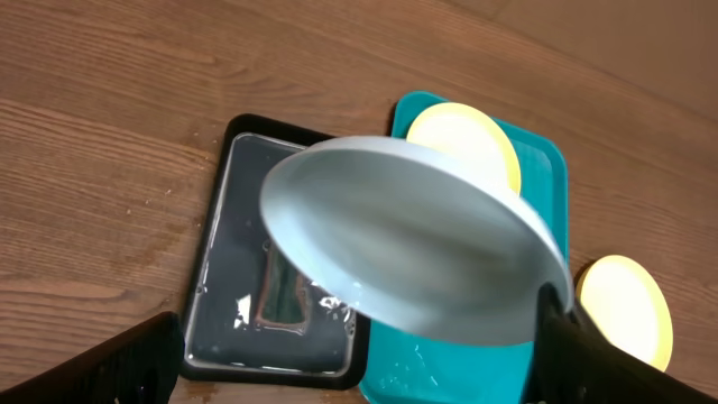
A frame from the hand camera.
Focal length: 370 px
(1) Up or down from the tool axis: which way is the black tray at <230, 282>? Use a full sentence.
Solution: In the gripper's frame, pointing straight at the black tray at <230, 282> requires the gripper to move down.
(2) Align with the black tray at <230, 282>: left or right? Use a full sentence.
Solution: To center on the black tray at <230, 282>, the arm must translate left.
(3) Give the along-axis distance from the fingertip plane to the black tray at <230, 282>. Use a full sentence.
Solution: The approach depth from the fingertips to the black tray at <230, 282> is about 23.4 cm.
